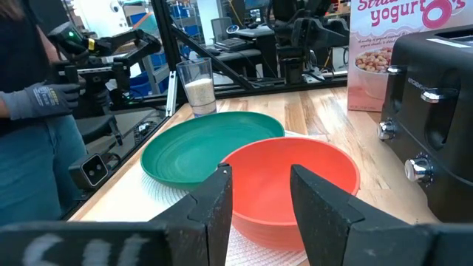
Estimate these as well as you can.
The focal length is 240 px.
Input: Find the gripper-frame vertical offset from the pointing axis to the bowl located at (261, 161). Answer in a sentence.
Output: The TCP, moving up or down in the end effector's frame to center on the bowl located at (261, 161), needs to go 0.090 meters down.
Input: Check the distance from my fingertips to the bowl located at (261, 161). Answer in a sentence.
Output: The bowl located at (261, 161) is located 0.213 meters from the end effector's fingertips.
